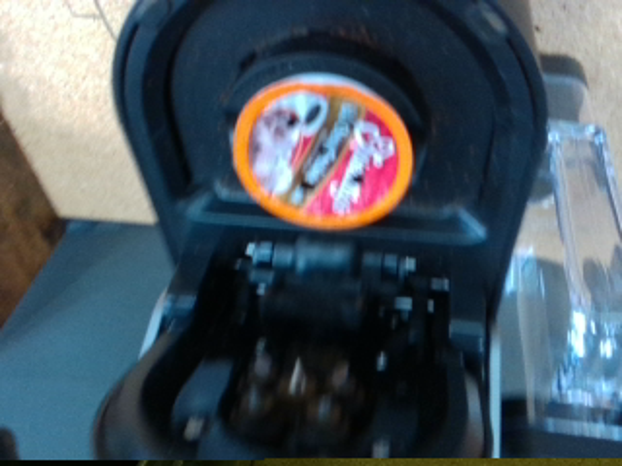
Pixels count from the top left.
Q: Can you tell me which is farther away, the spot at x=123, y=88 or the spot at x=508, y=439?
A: The spot at x=508, y=439
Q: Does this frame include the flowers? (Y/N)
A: N
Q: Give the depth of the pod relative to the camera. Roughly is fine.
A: About 16cm
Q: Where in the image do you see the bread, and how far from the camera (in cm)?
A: The camera can't see the bread from here.
